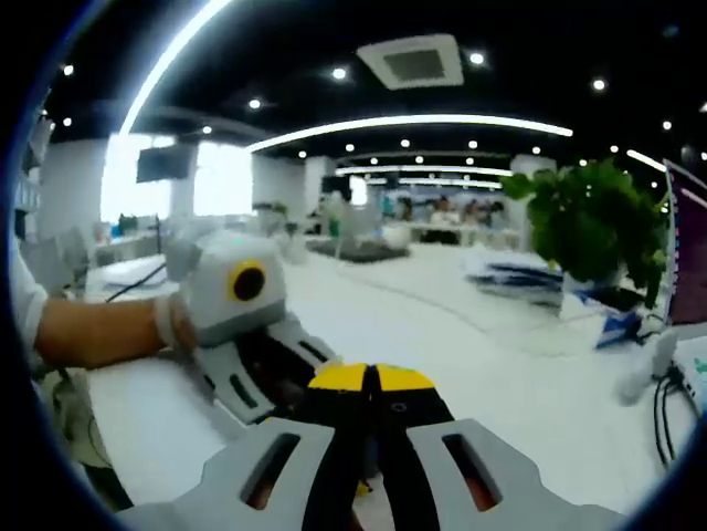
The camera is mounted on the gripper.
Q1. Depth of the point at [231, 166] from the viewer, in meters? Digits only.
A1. 4.34

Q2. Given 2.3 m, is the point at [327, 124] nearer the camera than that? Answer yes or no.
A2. No.

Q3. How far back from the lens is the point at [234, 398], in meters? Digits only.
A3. 0.10

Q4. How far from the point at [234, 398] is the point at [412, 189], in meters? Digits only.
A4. 5.60

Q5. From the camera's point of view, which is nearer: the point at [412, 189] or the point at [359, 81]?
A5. point at [359, 81]

